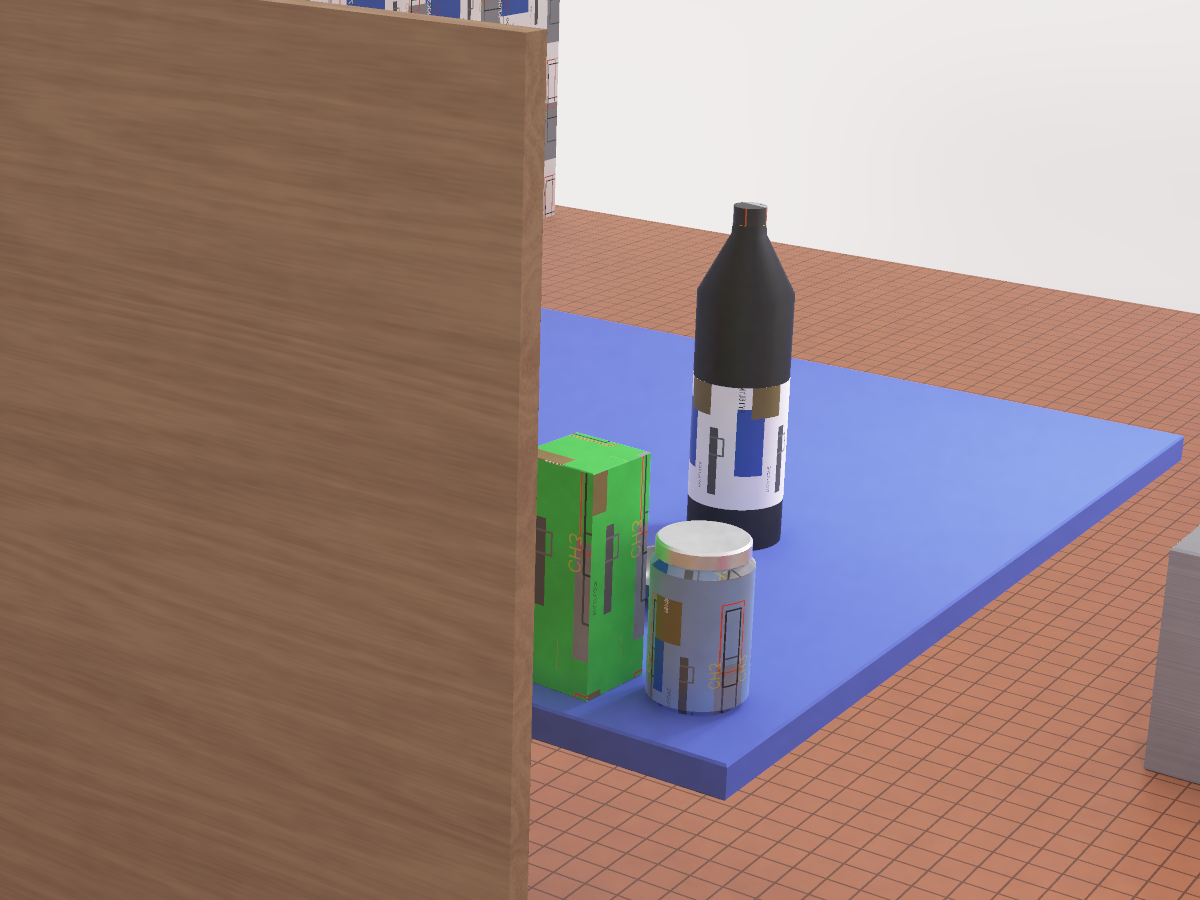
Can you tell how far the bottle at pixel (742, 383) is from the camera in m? It's roughly 1.94 meters from the lens.
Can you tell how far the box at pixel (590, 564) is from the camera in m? It's roughly 1.64 meters from the lens.
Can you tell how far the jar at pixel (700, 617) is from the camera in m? It's roughly 1.63 meters from the lens.
